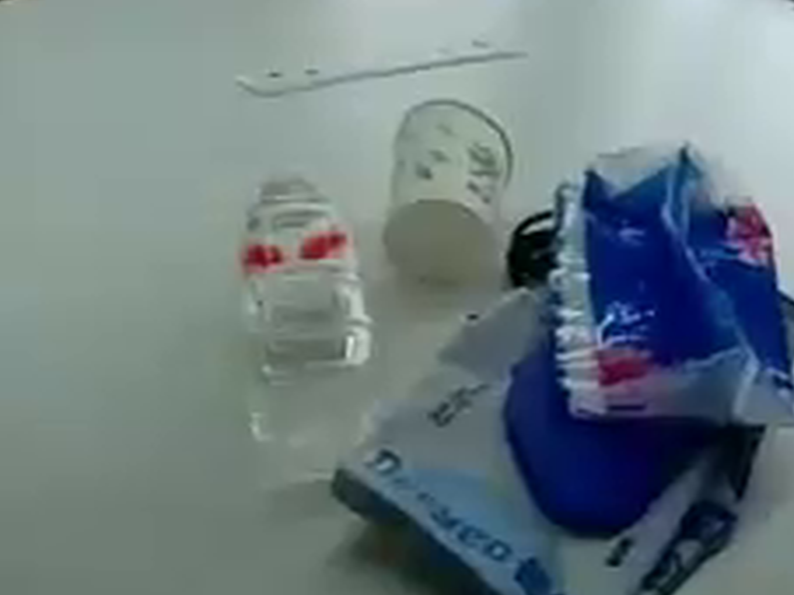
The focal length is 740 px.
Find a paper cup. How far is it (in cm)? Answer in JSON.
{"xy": [452, 148], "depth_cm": 36.8}
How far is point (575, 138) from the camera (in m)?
0.56
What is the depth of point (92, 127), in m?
0.48
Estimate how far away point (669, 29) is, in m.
0.92
